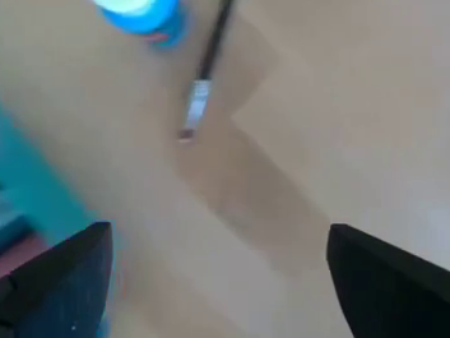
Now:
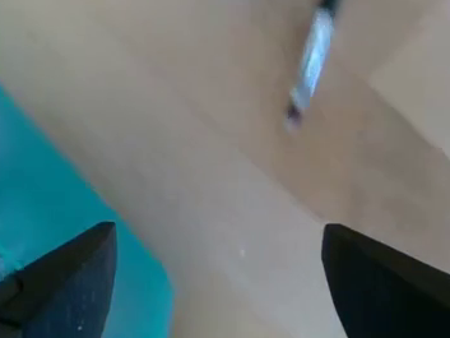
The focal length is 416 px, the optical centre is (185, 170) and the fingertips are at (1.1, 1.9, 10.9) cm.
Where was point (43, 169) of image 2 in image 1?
[30, 163]
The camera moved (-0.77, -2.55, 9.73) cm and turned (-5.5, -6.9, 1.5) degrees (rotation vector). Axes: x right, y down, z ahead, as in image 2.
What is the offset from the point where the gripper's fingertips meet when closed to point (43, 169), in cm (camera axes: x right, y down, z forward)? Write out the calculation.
In image 1: (30, 163)
Lens distortion: small
Corrected for the turn = (30, 163) rotated by (5.5, 6.9, -1.5) degrees = (84, 127)
Shift in y = 127 − 169 = -42 px
Pixels from centre = 127 − 170 = -43 px
Depth = (focal length × move down − pixels from centre × move ahead) ÷ shift = (416 × (-2.55) − (-43) × 9.73) ÷ (-42) = (-1060.8 − (-418.39)) ÷ (-42) = -642.41 ÷ (-42) = 15.3 cm
Right of the camera = (x − centre x) × depth ÷ focal length = (43 − 185) × 15.3 ÷ 416 = -5.2 cm
Down from the camera = (y − centre y) × depth ÷ focal length = (169 − 170) × 15.3 ÷ 416 = 0.0 cm
From the fingertips = (right, down, depth) − fingertips = (-5.2, 0.0, 15.3) − (1.1, 1.9, 10.9) = (-6.3, -1.9, 4.4) cm
Between the fingers? no
